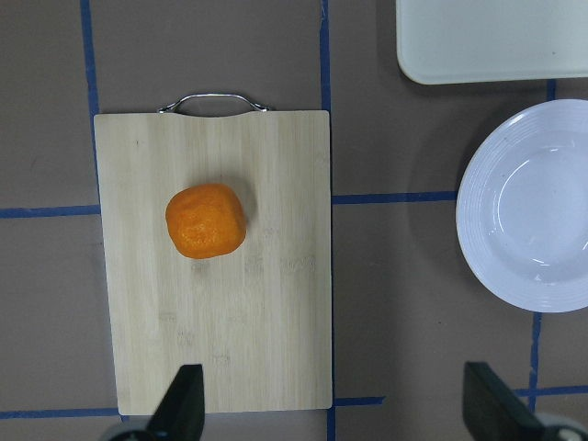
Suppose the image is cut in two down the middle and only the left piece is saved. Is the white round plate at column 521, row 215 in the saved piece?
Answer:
no
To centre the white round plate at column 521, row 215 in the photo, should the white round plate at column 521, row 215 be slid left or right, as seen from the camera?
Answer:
left
